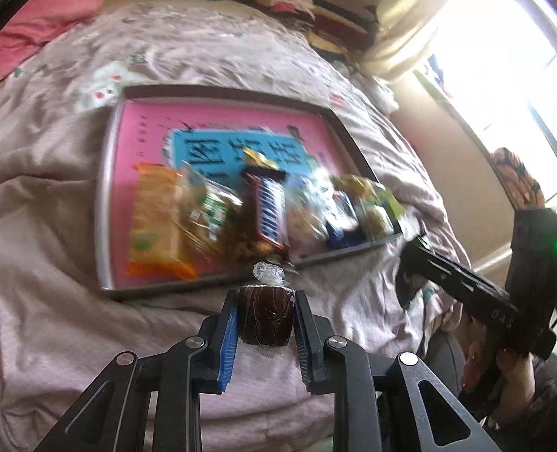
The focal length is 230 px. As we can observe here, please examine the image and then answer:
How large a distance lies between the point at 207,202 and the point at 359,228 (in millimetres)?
150

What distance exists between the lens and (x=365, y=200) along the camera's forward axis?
0.255 m

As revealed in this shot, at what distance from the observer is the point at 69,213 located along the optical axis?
0.132 meters

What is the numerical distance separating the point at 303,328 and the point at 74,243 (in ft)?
0.565

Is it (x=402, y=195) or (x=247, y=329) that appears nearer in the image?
(x=247, y=329)

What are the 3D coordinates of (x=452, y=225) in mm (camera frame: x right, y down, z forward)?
(1248, -18, 1342)

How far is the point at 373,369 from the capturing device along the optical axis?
0.216 ft

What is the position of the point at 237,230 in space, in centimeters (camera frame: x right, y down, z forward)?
(-3.1, 0.3, 17.2)

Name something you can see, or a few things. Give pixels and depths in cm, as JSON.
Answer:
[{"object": "grey tray", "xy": [108, 190], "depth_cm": 15.4}, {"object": "dark brown wrapped candy", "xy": [266, 321], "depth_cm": 10.5}, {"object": "orange packet", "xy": [156, 220], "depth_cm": 14.7}]

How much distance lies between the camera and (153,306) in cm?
13.4

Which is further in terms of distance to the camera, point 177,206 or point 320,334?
point 177,206

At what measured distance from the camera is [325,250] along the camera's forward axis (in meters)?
0.205

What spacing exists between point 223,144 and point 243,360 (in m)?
0.212

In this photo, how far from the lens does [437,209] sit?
15.23 inches

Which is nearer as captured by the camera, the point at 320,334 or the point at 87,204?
the point at 320,334

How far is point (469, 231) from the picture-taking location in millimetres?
1238

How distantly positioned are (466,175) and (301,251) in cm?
166.5

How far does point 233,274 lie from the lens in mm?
150
